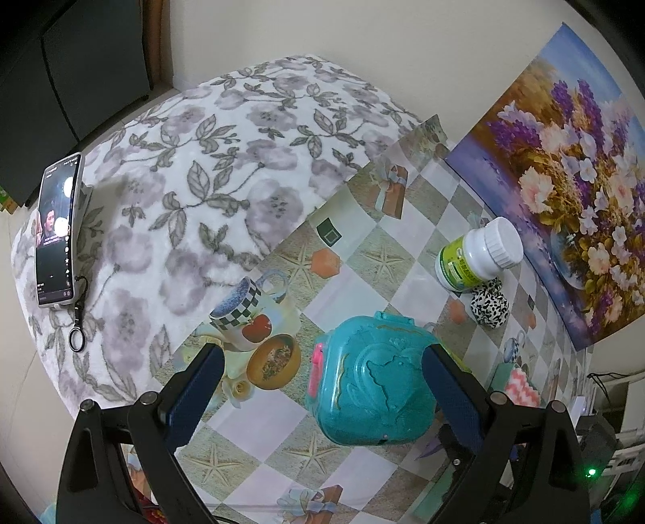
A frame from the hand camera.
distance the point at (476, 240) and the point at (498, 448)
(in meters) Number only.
0.219
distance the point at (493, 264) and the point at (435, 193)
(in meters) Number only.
0.165
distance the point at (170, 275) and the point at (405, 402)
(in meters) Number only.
0.218
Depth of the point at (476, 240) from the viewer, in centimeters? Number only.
21.3
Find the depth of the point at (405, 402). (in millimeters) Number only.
131
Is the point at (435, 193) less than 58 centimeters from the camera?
Yes.
